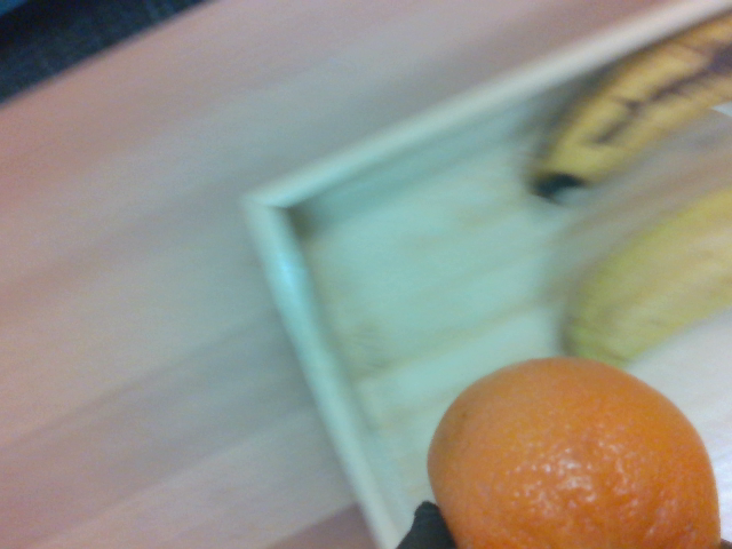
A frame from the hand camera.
Point (729, 376) appears at a camera distance of 27cm.
From the lens, point (216, 65) is about 30cm away.
In this image, the depth of point (506, 56) is roughly 30cm.
The distance from the camera to point (233, 333) is 30cm.
In camera coordinates, point (17, 273) has a depth of 31cm.
Point (547, 215) appears at a camera distance of 28cm.
